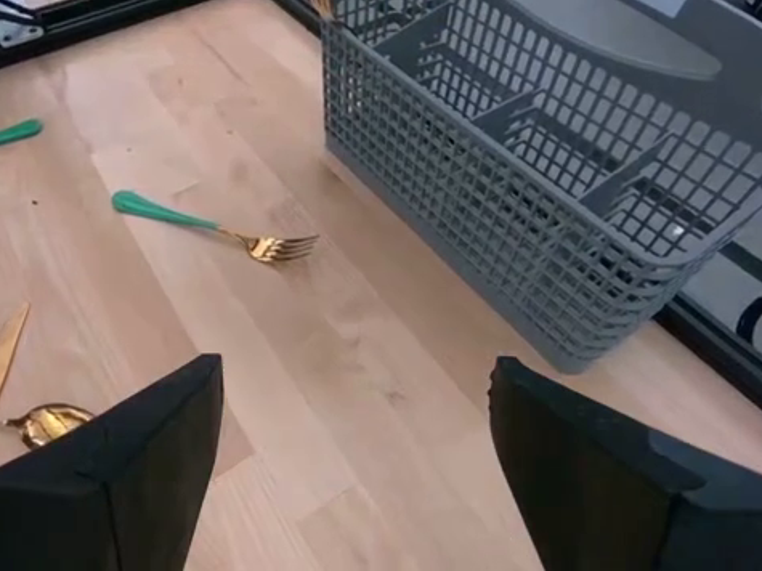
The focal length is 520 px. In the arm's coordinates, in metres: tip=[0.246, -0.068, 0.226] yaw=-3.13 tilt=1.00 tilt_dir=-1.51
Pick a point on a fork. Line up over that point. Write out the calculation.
Fork: pixel (270, 249)
Where the gripper would land: (363, 561)
Offset right in the picture ≈ -0.063 m
Offset up in the picture ≈ 0.232 m
Picture right, in the arm's axes = (cos(yaw), sin(yaw)) = (cos(-3.13), sin(-3.13)) = (-1.000, -0.012)
Picture up, in the arm's axes = (-sin(yaw), cos(yaw)) = (0.012, -1.000)
Move = offset right × picture right + offset up × picture up = -0.063 × (-1.000, -0.012) + 0.232 × (0.012, -1.000) = (0.066, -0.231) m
New position = tip + move = (0.246, -0.068) + (0.066, -0.231) = (0.312, -0.299) m
Distance to move = √(0.066² + (-0.231)²) = 0.240 m
Already lined up (within 0.02 m)? 0.240 ≥ 0.02, so no
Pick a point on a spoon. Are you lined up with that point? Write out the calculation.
Spoon: pixel (50, 419)
Where the gripper would land: (363, 561)
Offset right in the picture ≈ -0.206 m
Offset up in the picture ≈ 0.085 m
Picture right, in the arm's axes = (cos(yaw), sin(yaw)) = (cos(-3.13), sin(-3.13)) = (-1.000, -0.012)
Picture up, in the arm's axes = (-sin(yaw), cos(yaw)) = (0.012, -1.000)
Move = offset right × picture right + offset up × picture up = -0.206 × (-1.000, -0.012) + 0.085 × (0.012, -1.000) = (0.207, -0.083) m
New position = tip + move = (0.246, -0.068) + (0.207, -0.083) = (0.453, -0.151) m
Distance to move = √(0.207² + (-0.083)²) = 0.223 m
Lined up (within 0.02 m)? 0.223 ≥ 0.02, so no
